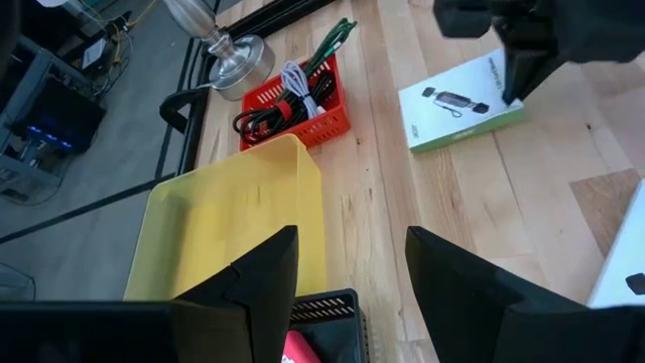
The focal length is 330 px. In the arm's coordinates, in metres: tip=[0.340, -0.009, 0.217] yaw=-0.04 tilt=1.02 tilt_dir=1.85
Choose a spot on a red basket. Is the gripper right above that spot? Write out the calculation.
Red basket: at (328, 125)
Spot straight below the gripper: (456, 337)
Gap right in the image ≈ -0.096 m
Gap up in the image ≈ 0.244 m
Image right, in the arm's axes = (cos(yaw), sin(yaw)) = (cos(-0.04), sin(-0.04)) = (0.999, -0.040)
Image up, in the arm's axes = (-sin(yaw), cos(yaw)) = (0.040, 0.999)
Move = gap right * image right + gap up * image up = -0.096 * (0.999, -0.040) + 0.244 * (0.040, 0.999) = (-0.086, 0.248) m
Target = tip + move = (0.340, -0.009) + (-0.086, 0.248) = (0.254, 0.239) m
Length of the move = sqrt((-0.086)^2 + 0.248^2) = 0.262 m
Lined up (within 0.02 m)? 0.262 >= 0.02, so no
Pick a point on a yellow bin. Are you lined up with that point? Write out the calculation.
Yellow bin: at (218, 210)
Spot straight below the gripper: (456, 337)
Gap right in the image ≈ -0.297 m
Gap up in the image ≈ 0.193 m
Image right, in the arm's axes = (cos(yaw), sin(yaw)) = (cos(-0.04), sin(-0.04)) = (0.999, -0.040)
Image up, in the arm's axes = (-sin(yaw), cos(yaw)) = (0.040, 0.999)
Move = gap right * image right + gap up * image up = -0.297 * (0.999, -0.040) + 0.193 * (0.040, 0.999) = (-0.289, 0.205) m
Target = tip + move = (0.340, -0.009) + (-0.289, 0.205) = (0.051, 0.196) m
Length of the move = sqrt((-0.289)^2 + 0.205^2) = 0.354 m
Lined up (within 0.02 m)? 0.354 >= 0.02, so no
